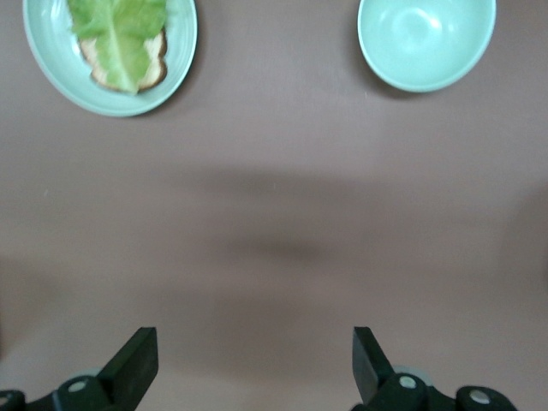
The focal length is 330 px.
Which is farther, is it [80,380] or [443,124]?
[443,124]

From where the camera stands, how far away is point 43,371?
53.4 centimetres

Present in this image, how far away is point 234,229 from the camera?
1.476ft

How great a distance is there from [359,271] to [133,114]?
35.6 centimetres

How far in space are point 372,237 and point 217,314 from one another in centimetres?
24.7

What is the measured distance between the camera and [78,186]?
0.449m

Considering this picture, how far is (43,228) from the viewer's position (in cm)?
46.9

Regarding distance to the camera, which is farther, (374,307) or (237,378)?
(237,378)

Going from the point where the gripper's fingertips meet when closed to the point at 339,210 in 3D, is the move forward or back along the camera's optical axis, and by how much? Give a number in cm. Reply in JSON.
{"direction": "forward", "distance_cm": 27.0}

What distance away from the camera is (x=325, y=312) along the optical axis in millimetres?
474

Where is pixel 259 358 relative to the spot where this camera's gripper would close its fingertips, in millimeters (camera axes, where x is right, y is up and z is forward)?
(-16, -164, 337)

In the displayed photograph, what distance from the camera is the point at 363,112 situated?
40.3cm

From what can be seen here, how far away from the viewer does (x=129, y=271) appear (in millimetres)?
477

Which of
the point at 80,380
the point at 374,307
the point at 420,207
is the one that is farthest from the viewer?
the point at 374,307

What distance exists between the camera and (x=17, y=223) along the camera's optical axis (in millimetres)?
469

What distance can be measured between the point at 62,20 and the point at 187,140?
0.198 m

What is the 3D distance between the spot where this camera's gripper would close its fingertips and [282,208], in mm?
282

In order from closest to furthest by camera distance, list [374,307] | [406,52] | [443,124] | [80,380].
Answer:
[80,380] → [406,52] → [443,124] → [374,307]

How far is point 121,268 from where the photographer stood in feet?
1.565

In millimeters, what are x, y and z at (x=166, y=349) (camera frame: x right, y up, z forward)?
(-170, -217, 508)

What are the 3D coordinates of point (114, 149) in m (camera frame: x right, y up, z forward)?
(-0.213, 0.079, 0.433)

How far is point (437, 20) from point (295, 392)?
0.537 metres

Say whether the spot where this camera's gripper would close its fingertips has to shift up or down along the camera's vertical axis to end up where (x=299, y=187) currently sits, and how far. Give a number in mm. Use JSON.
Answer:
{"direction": "up", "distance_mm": 91}

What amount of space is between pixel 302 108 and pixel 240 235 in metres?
0.185

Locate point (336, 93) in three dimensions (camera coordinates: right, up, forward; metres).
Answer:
(0.072, 0.139, 0.399)

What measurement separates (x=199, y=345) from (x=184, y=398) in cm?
10.7

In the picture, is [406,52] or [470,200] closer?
[406,52]
